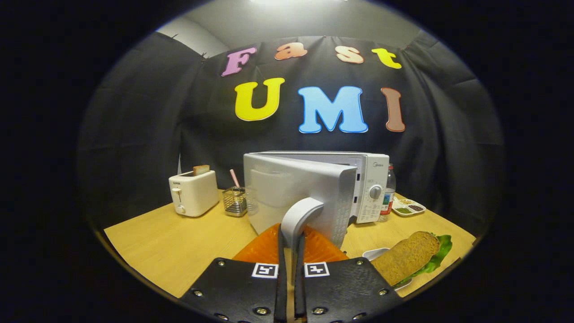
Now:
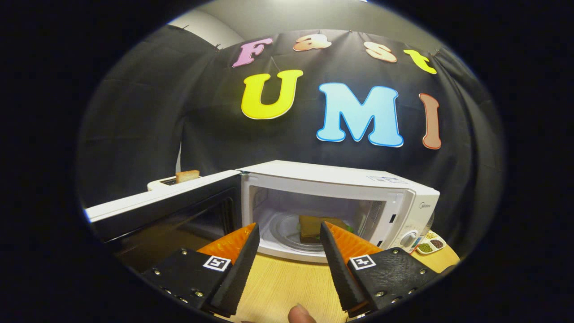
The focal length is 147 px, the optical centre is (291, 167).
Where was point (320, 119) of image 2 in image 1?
[300, 117]
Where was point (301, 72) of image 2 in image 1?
[283, 80]
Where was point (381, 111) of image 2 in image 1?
[348, 106]
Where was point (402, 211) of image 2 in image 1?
[363, 171]
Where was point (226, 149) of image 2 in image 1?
[225, 147]
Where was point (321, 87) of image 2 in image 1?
[299, 91]
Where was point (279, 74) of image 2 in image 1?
[264, 82]
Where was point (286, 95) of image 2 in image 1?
[272, 99]
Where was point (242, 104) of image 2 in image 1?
[236, 109]
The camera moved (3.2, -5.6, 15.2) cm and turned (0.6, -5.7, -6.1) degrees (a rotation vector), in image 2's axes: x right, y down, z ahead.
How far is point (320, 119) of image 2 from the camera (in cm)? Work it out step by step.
Match in image 1: (300, 117)
Lens distortion: too large to triangulate
Estimated depth ~ 54.4 cm
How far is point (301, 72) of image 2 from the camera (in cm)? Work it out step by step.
Match in image 1: (283, 80)
Lens distortion: too large to triangulate
Estimated depth ~ 55.3 cm
